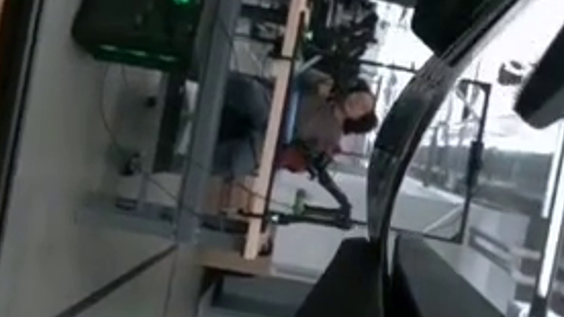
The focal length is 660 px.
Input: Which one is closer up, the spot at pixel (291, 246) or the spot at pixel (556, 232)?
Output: the spot at pixel (291, 246)
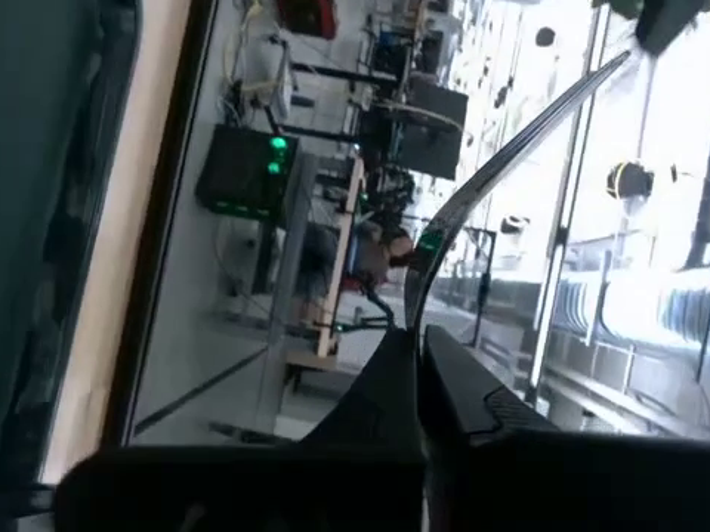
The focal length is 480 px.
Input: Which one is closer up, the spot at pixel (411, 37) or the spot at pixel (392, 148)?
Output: the spot at pixel (392, 148)
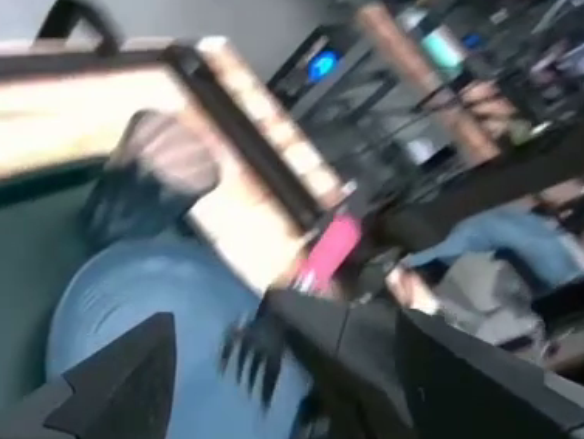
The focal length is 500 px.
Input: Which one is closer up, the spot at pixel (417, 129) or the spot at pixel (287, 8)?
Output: the spot at pixel (417, 129)
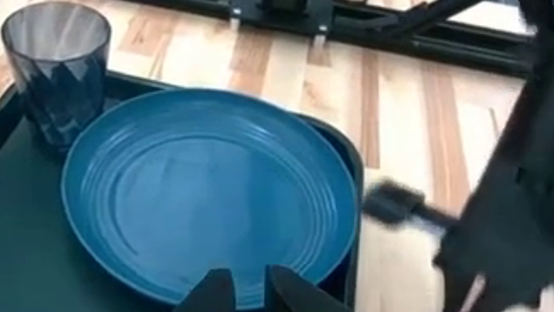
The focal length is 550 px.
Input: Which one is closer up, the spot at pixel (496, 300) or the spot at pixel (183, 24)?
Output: the spot at pixel (496, 300)
